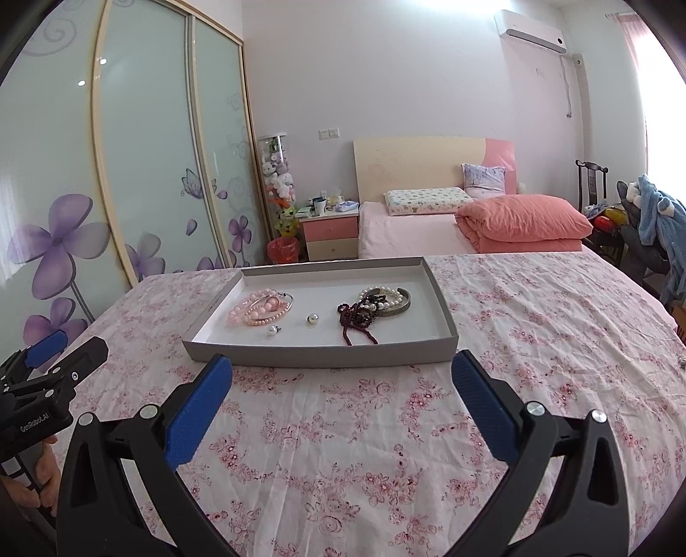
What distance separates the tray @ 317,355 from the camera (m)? 0.263 m.
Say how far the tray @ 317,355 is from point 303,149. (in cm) 223.2 cm.
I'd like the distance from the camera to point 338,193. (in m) 2.164 m.
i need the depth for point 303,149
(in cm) 211.3 cm.
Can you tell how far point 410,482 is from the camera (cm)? 15.2 cm.
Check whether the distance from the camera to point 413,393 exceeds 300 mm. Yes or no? No.
